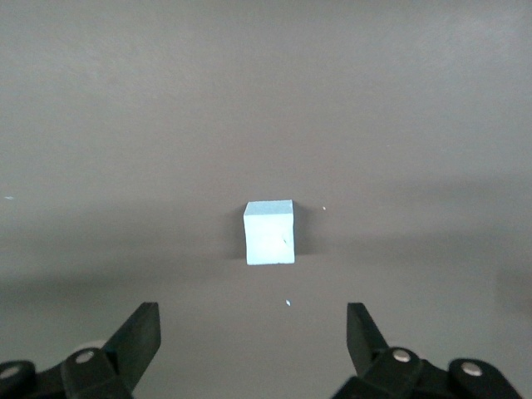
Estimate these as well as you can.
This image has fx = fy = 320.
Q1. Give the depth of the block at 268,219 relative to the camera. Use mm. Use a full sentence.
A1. The camera sees the block at 268,219 at a depth of 371 millimeters.

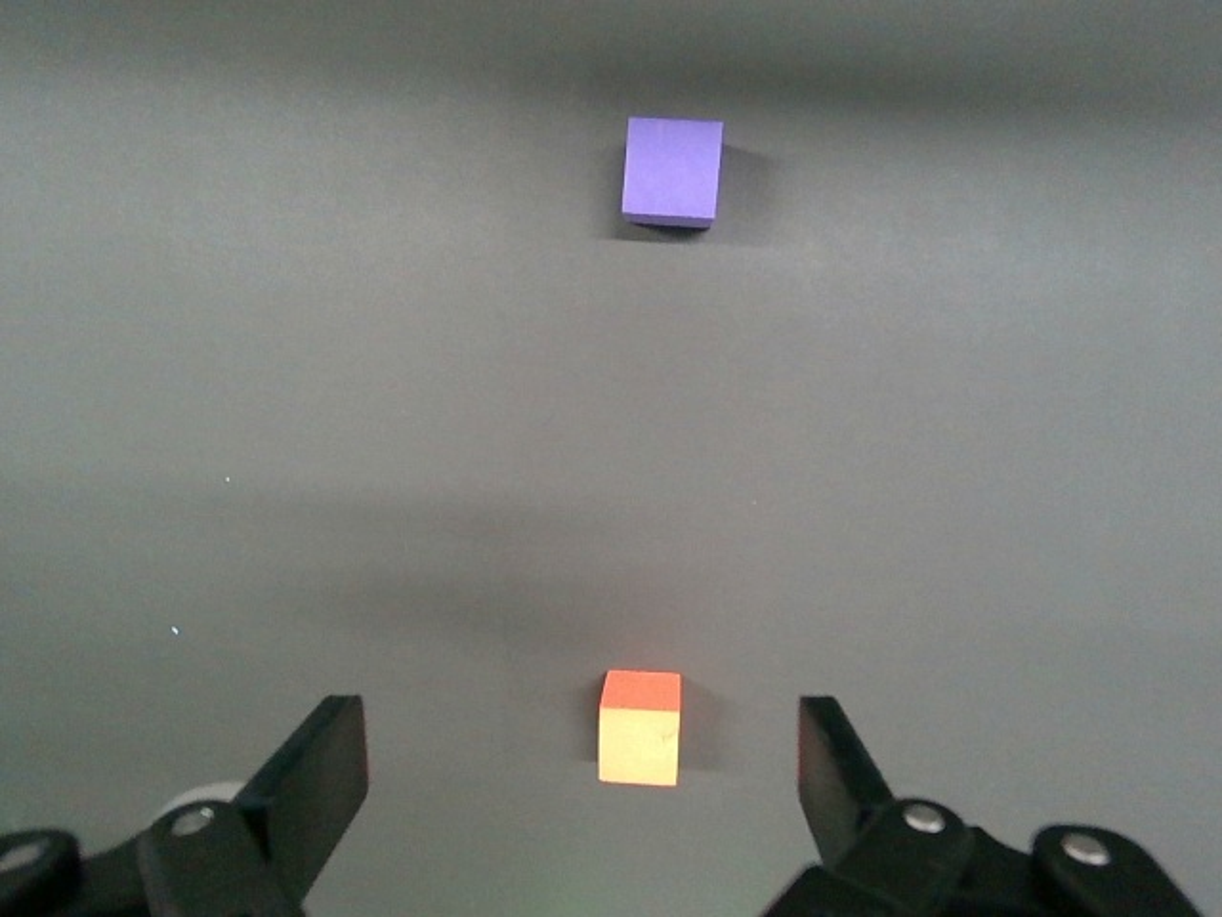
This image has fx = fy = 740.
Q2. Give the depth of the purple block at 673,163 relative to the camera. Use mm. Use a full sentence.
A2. The camera sees the purple block at 673,163 at a depth of 469 millimeters.

